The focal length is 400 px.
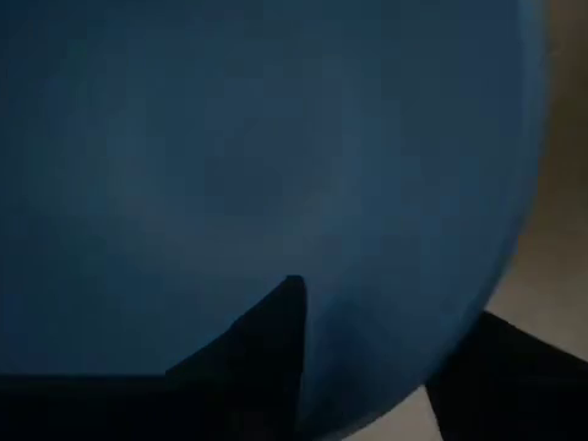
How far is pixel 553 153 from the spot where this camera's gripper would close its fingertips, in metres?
0.076

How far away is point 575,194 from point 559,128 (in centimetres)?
2.2

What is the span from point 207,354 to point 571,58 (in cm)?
12.9

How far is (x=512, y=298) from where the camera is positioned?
132 millimetres

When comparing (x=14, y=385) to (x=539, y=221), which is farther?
(x=539, y=221)

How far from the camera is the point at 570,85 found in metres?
0.114

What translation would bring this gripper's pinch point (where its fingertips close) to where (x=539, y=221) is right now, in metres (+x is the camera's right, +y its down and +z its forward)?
(0.062, -0.020, 0.016)

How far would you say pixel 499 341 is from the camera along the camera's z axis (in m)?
0.065

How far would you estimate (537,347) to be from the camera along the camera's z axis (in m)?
0.063

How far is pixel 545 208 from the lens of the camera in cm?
12.3

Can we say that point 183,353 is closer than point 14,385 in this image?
No

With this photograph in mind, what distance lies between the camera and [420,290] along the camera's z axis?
0.084m

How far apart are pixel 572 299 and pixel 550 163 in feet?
0.155

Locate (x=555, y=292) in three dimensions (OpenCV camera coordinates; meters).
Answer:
(0.089, 0.024, 0.127)

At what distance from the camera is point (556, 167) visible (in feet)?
0.392

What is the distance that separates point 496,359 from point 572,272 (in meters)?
0.088

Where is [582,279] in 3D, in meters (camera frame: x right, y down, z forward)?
(0.096, 0.020, 0.124)

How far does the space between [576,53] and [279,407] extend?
127 millimetres

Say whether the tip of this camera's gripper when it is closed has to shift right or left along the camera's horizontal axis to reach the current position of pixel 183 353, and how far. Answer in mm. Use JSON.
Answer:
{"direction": "left", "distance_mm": 50}

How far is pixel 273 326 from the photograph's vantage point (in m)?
0.074

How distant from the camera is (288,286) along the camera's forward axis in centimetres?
9.6

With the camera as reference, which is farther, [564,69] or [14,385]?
[564,69]

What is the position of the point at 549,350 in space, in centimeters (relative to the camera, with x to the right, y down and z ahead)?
(4.2, 2.2, 6.2)

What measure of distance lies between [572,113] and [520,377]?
98mm
